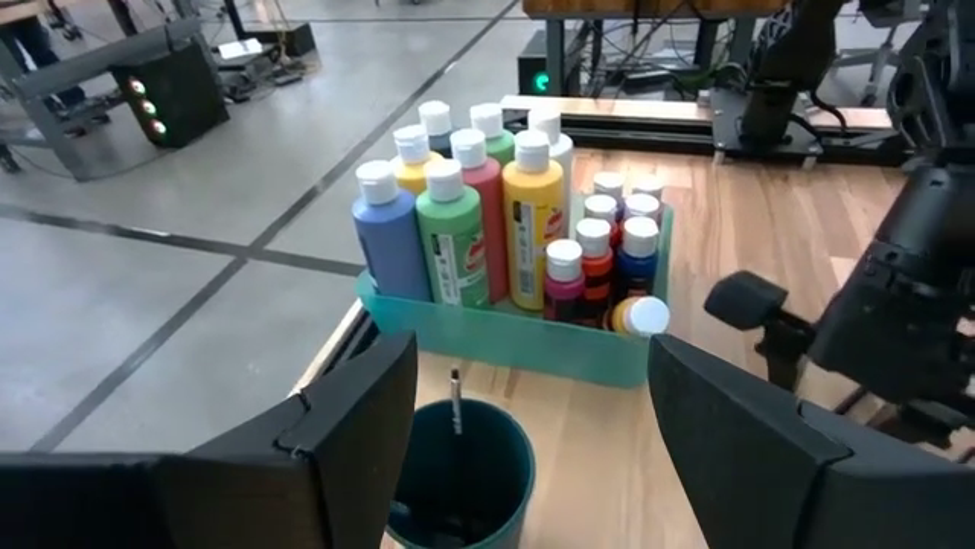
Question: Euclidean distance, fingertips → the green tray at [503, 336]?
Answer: 28.4 cm

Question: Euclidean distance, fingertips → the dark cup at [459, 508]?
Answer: 24.2 cm

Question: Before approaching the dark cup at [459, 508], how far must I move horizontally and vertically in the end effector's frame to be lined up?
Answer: 3.1 cm left, 18.9 cm down

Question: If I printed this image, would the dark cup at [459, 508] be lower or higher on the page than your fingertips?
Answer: lower

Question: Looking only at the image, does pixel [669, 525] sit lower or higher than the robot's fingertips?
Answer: lower

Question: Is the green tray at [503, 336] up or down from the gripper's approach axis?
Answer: down

